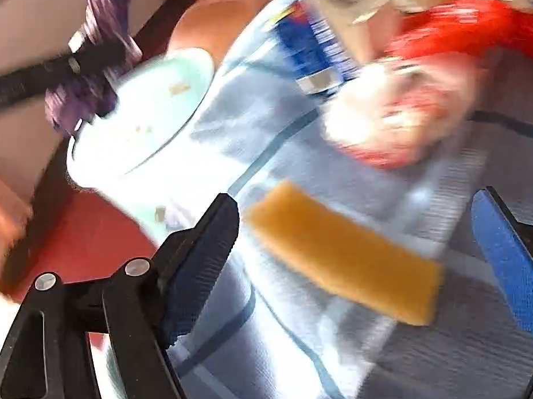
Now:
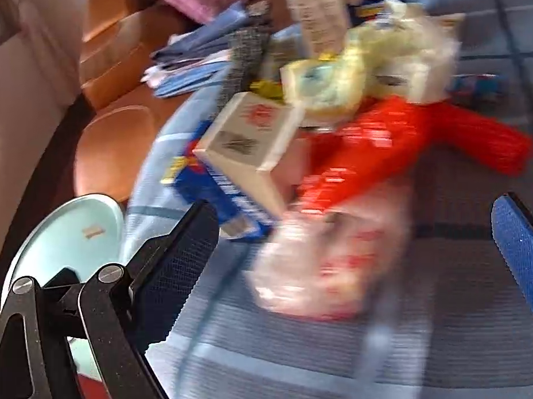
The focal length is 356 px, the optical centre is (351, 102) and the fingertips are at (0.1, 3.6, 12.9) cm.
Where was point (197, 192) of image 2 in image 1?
[295, 40]
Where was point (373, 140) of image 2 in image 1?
[460, 16]
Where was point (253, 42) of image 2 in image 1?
out of view
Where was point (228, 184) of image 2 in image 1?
[325, 30]
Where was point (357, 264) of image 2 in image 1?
[423, 107]
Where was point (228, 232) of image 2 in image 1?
[313, 82]
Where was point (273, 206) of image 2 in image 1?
[360, 57]
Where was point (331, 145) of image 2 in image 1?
[422, 18]
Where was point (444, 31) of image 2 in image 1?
out of view
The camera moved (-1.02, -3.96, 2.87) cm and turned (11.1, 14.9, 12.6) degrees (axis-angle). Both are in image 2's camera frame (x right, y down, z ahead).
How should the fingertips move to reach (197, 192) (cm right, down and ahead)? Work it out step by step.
Same point in image 1: (295, 40)
Lens distortion: too large to triangulate
Depth ≈ 21.3 cm
Right of the camera ≈ -10.1 cm
Down from the camera ≈ 6.0 cm
Offset = (right, down, depth) - fingertips = (-10.1, 6.0, 21.3) - (0.1, 3.6, 12.9) = (-10.2, 2.4, 8.4) cm
If I closed now, would that point be between the fingertips? no
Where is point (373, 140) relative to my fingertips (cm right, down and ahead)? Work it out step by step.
Same point in image 1: (460, 16)
Lens distortion: too large to triangulate
Depth ≈ 19.1 cm
Right of the camera = (x - centre x) * depth / focal length = (373 - 351) * 19.1 / 356 = 1.2 cm
Down from the camera = (y - centre y) * depth / focal length = (140 - 102) * 19.1 / 356 = 2.0 cm
Offset = (right, down, depth) - fingertips = (1.2, 2.0, 19.1) - (0.1, 3.6, 12.9) = (1.1, -1.6, 6.2) cm
If I closed now, would that point be between the fingertips? no
